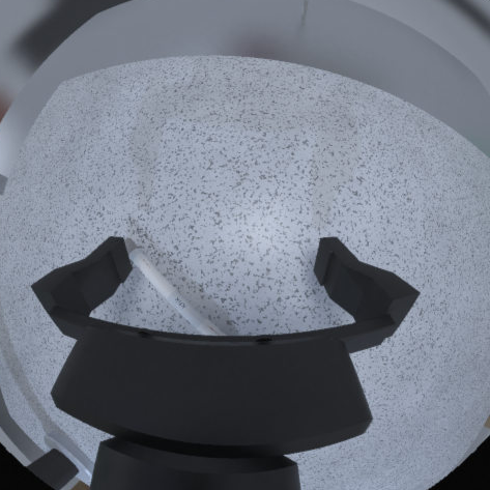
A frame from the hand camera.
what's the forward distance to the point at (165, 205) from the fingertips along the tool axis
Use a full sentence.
The fingertips would draw level with the point at (165, 205) after a forward move of 0.043 m.

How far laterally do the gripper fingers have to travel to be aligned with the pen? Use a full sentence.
The off-center distance of the pen from the gripper centerline is 0.032 m left.

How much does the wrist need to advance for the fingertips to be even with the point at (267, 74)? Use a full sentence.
Counting only the direction the gripper points, the point at (267, 74) is ahead of the jaw tips by 0.125 m.

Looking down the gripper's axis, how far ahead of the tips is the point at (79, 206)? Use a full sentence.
The gripper's remaining advance to be level with the point at (79, 206) is 0.049 m.

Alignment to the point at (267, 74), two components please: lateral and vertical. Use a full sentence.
The horizontal and vertical correction to target the point at (267, 74) is 0.041 m right and 0.127 m up.

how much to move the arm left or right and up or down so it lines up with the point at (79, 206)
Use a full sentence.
The lateral and vertical move bringing the gripper in line with the point at (79, 206) is 0.133 m left and 0.014 m up.

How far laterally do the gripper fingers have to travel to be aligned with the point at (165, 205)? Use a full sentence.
The side-to-side move that centers the gripper on the point at (165, 205) is 0.042 m left.

